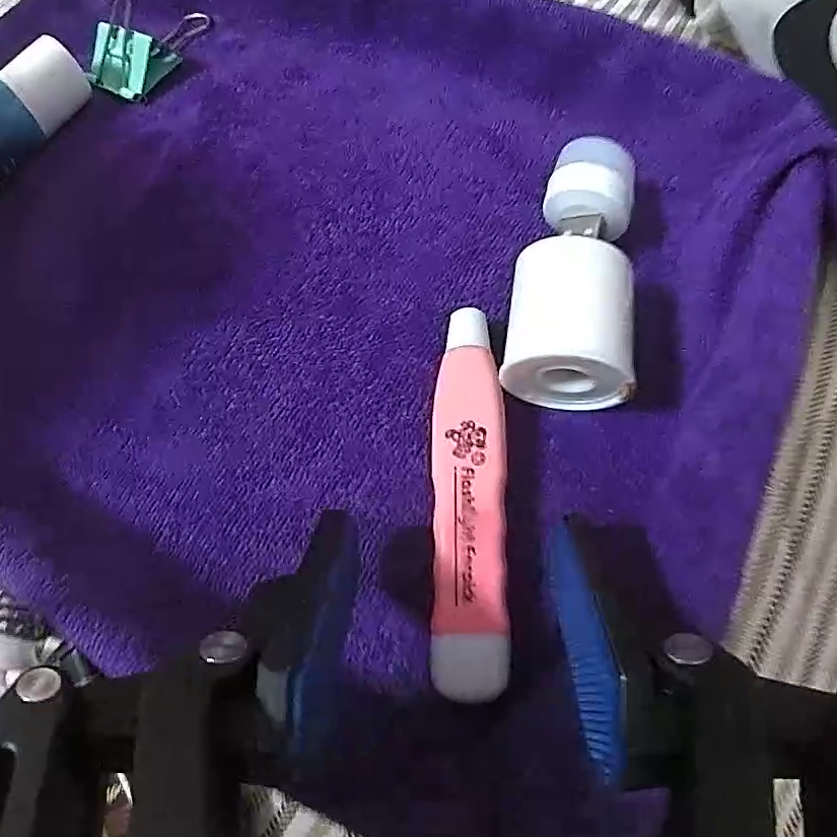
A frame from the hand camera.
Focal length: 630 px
**Question:** Does the pink pen located at [468, 416] surpass 0.029 m in width? Reply YES or NO.
**Answer:** NO.

**Question:** So how far is the pink pen located at [468, 416] from the purple knitted cloth located at [180, 347] in metres? Round it. Leave out the unit.
**Answer:** 0.08

**Question:** How far back from the lens is the pink pen located at [468, 416] in metres? Round it. Leave out the unit.
**Answer:** 0.14

